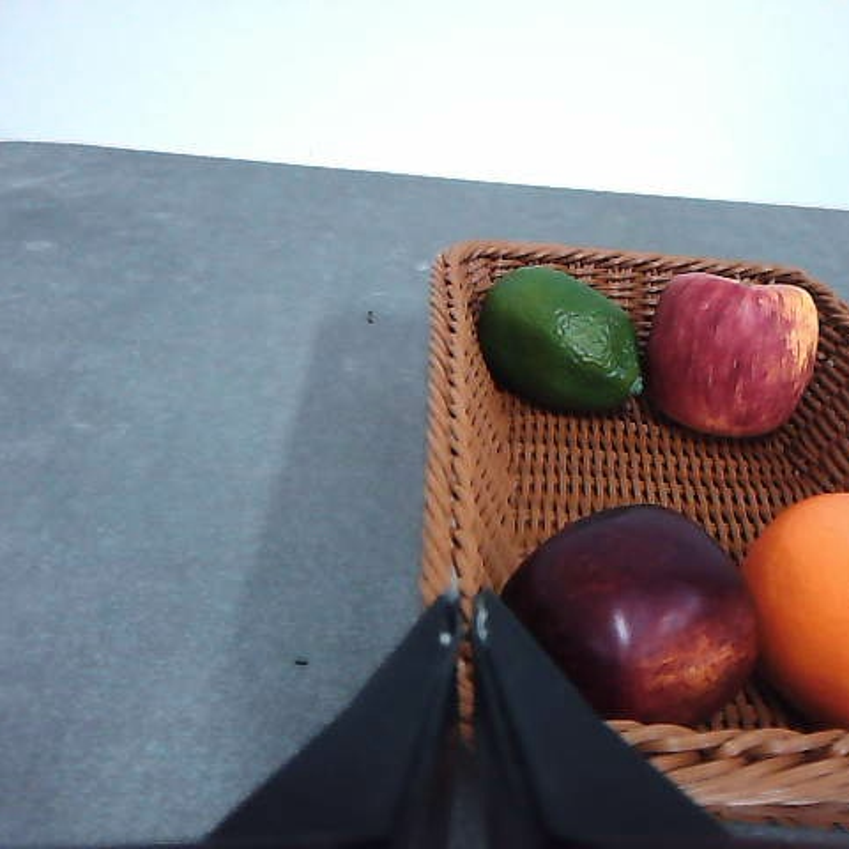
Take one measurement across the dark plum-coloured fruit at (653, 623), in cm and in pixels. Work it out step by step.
Real size ≈ 5.9 cm
Endpoints: (571, 524), (722, 705)
Size in the image = sqrt((722 - 571)^2 + (705 - 524)^2) = 236 px
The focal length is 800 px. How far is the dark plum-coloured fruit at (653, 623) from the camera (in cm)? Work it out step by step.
Distance = focal length * real size / size in the image = 800 * 5.9 / 236 = 20.0 cm
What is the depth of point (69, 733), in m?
0.229
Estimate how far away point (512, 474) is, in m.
0.329
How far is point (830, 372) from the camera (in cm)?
36.1
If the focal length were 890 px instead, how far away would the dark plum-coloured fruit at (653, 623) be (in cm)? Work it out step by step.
Distance = focal length * real size / size in the image = 890 * 5.9 / 236 = 22.2 cm
